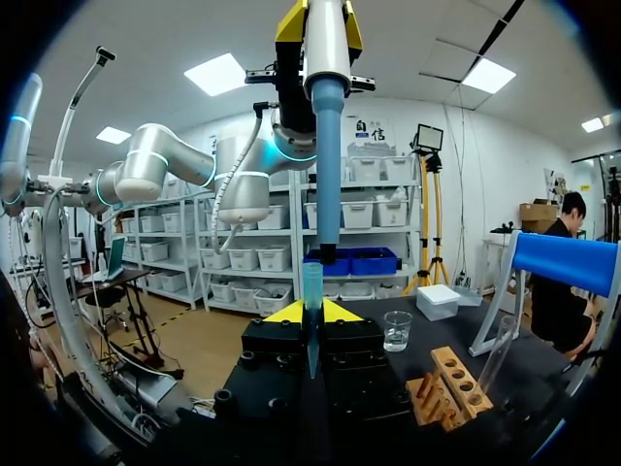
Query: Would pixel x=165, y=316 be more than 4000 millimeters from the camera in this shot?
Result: No.
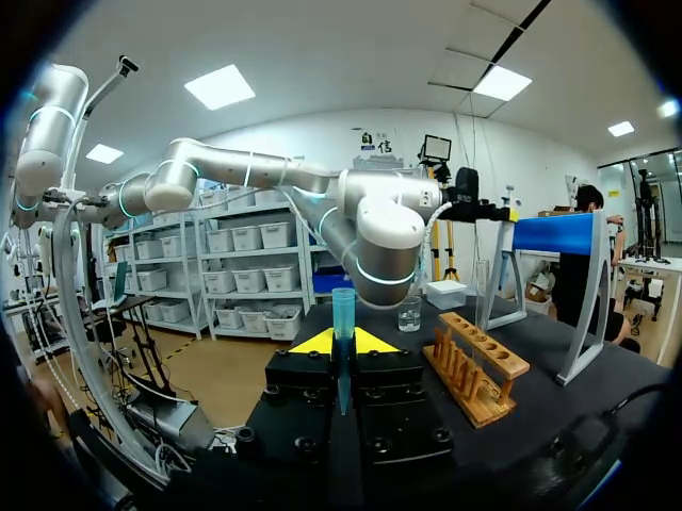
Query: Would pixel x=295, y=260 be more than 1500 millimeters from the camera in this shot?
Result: Yes.
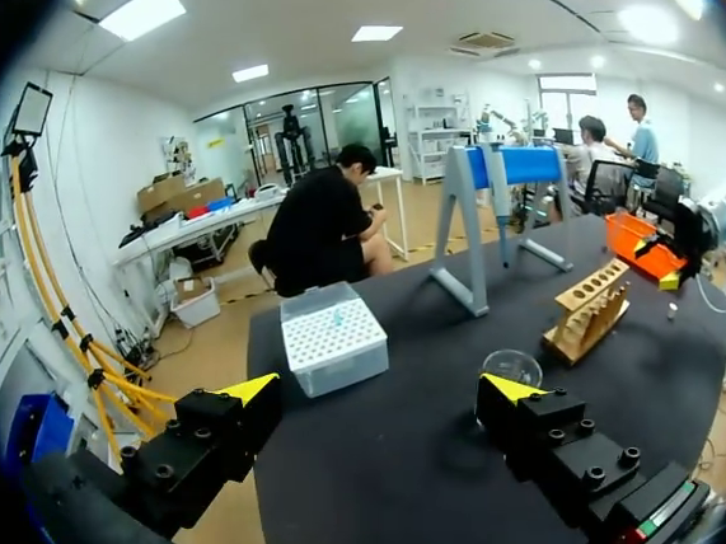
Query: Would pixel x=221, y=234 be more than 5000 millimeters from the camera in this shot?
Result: No.
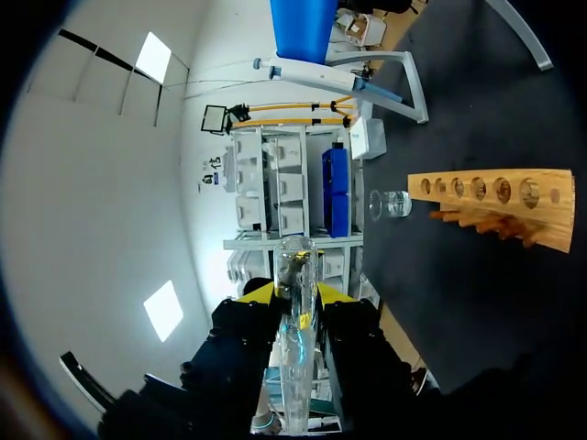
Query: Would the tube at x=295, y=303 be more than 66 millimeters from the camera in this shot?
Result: Yes.
